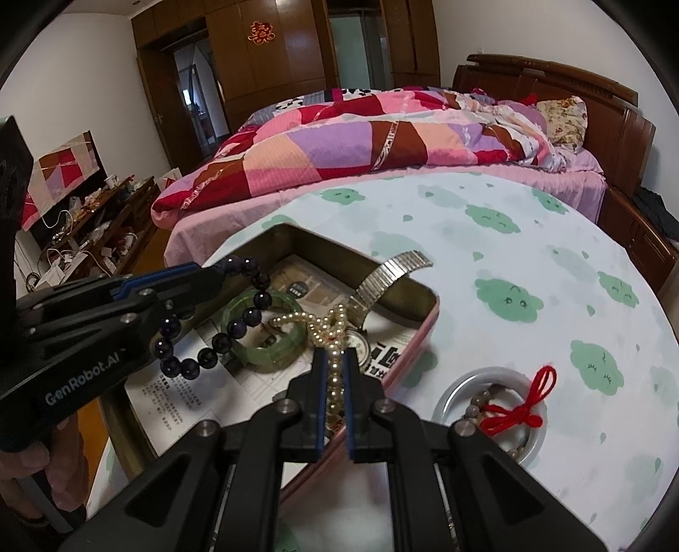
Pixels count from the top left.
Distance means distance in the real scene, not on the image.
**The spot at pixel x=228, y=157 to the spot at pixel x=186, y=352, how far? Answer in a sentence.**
I'd say 87.8 cm.

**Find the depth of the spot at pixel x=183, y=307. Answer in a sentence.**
The depth is 11.4 cm.

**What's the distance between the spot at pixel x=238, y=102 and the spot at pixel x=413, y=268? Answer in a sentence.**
My estimate is 325.3 cm.

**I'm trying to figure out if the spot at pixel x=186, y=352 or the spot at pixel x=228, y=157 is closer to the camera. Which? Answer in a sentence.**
That's the spot at pixel x=186, y=352.

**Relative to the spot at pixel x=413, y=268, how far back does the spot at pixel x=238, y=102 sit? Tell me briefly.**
214.8 cm, approximately.

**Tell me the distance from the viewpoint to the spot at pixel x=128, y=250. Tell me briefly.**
Estimated at 142.6 cm.

